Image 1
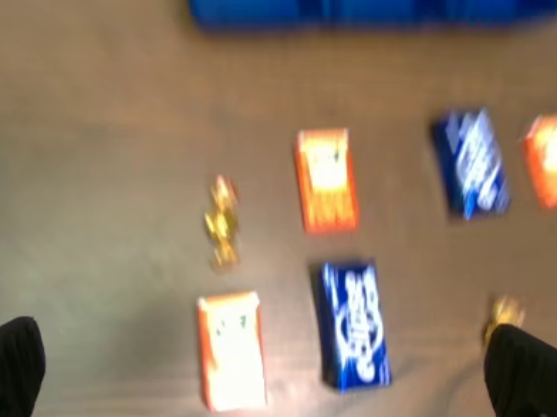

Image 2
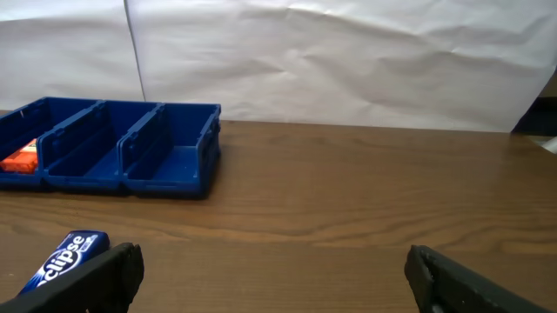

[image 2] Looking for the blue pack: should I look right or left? Left
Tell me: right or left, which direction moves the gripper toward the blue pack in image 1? Right
